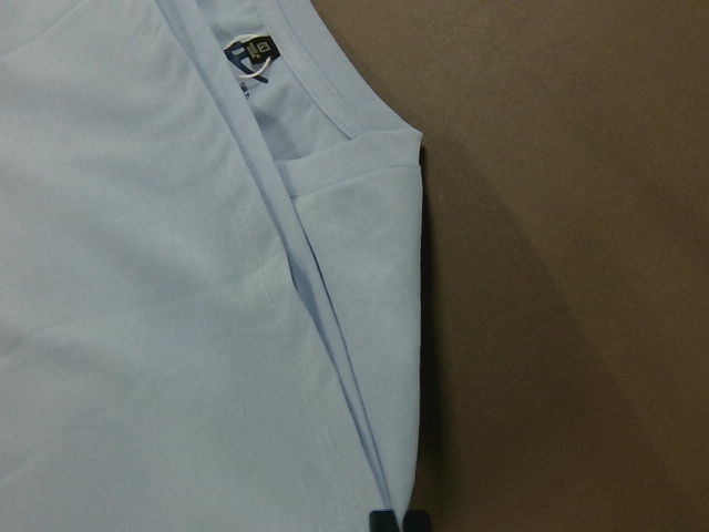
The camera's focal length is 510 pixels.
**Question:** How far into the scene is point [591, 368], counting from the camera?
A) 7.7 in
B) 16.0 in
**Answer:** A)

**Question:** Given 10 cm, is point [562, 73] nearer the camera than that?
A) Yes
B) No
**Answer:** B)

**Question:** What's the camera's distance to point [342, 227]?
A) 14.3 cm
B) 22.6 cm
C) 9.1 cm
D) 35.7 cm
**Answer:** B)

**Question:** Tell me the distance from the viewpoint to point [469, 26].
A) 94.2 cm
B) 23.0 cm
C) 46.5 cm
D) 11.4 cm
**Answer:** B)

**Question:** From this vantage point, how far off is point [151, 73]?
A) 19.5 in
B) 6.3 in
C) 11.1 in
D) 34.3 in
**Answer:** C)

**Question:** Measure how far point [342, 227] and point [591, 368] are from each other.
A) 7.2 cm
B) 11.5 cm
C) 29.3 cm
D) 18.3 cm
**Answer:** B)

